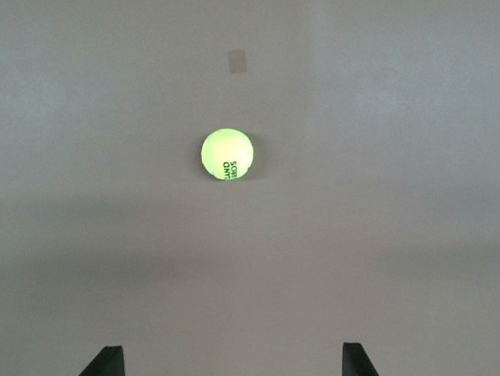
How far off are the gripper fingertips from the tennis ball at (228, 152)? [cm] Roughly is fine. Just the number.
33
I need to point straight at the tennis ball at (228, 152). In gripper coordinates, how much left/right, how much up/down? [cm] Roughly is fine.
left by 3, then up by 11
